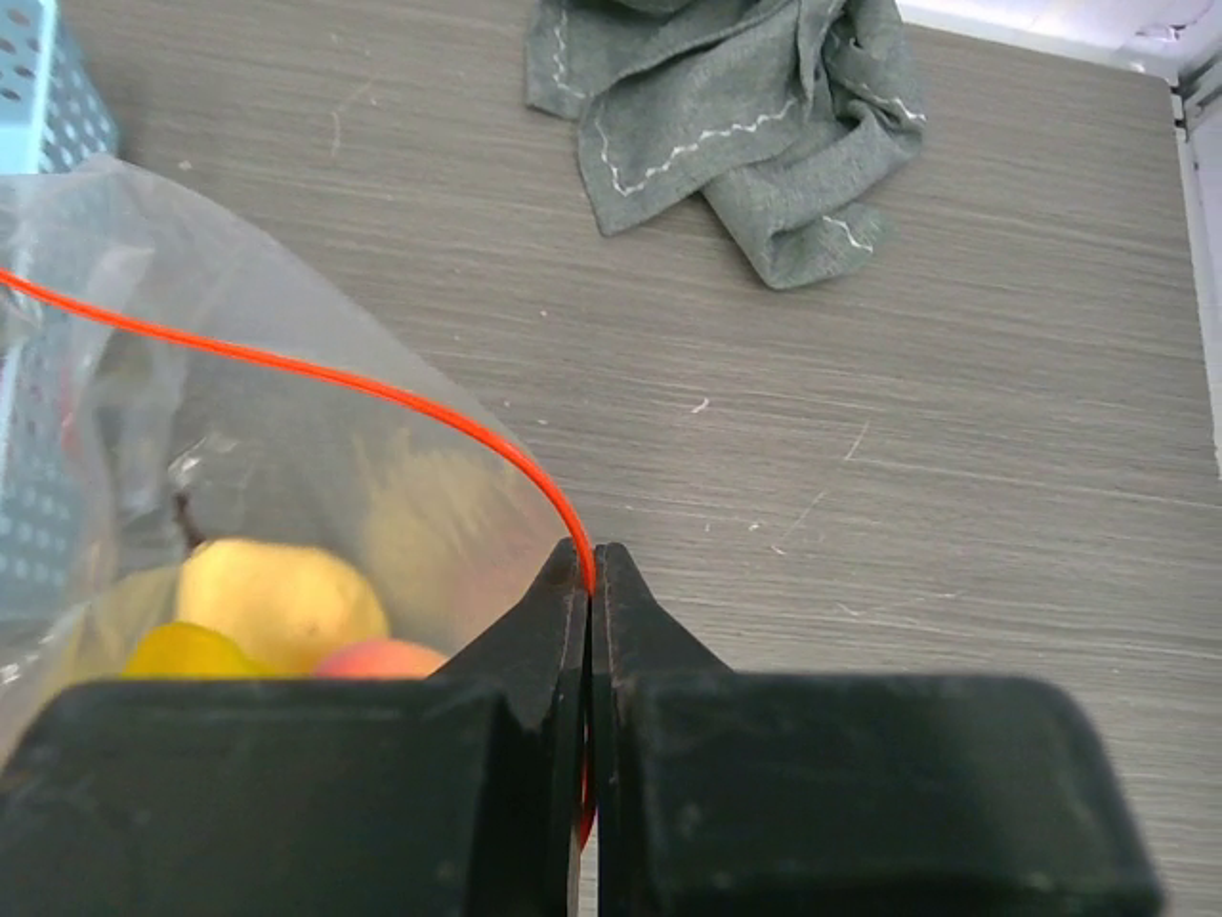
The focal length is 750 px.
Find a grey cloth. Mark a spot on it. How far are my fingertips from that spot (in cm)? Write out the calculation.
Where the fingertips would meet: at (589, 557), depth ≈ 14.9 cm
Grey cloth: at (774, 106), depth ≈ 44.1 cm
Forward = object depth - fingertip depth = 44.1 - 14.9 = 29.2 cm
Right of the fingertips ≈ 10.5 cm
Down from the fingertips ≈ -23.1 cm
Distance = √(forward² + right² + down²) = √(29.2² + 10.5² + (-23.1)²) = 38.7 cm
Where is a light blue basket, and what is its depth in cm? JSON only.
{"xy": [58, 123], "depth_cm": 33.8}
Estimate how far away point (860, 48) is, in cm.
43.4
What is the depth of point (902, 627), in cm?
39.9
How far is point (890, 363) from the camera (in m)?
0.441
